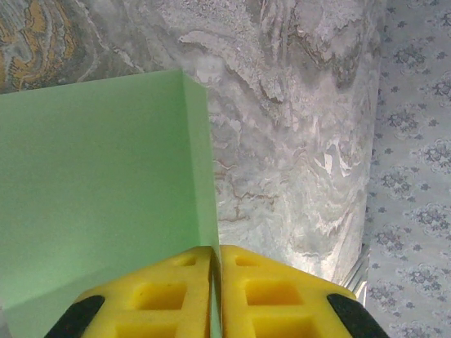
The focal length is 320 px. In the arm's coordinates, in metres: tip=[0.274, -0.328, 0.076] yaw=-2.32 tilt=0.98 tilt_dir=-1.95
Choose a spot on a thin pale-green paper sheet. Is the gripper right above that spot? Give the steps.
Thin pale-green paper sheet: at (91, 191)
Spot straight below the gripper: (105, 222)
Gap right in the picture ≈ -0.004 m
Gap up in the picture ≈ 0.014 m
Picture right, in the arm's axes = (cos(yaw), sin(yaw)) = (cos(-2.32), sin(-2.32)) = (-0.681, -0.732)
Picture up, in the arm's axes = (-sin(yaw), cos(yaw)) = (0.732, -0.681)
Move = gap right · picture right + gap up · picture up = -0.004 · (-0.681, -0.732) + 0.014 · (0.732, -0.681) = (0.013, -0.007) m
Target = tip + move = (0.274, -0.328) + (0.013, -0.007) = (0.287, -0.335) m
Distance to move = √(0.013² + (-0.007)²) = 0.015 m
Lined up (within 0.02 m)? 0.015 < 0.02, so yes
